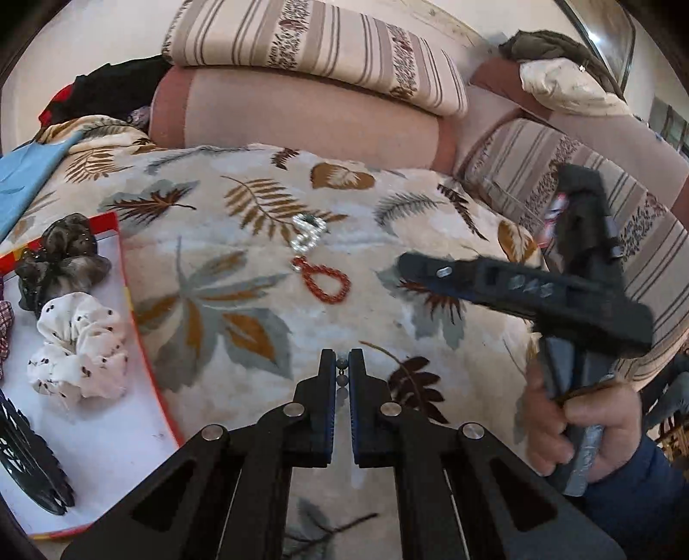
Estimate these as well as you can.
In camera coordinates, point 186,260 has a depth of 9 in.
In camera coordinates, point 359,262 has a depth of 12 in.
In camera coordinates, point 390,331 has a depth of 10 in.
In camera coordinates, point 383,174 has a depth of 21 in.
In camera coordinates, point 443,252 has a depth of 15 in.
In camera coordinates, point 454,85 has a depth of 20 in.
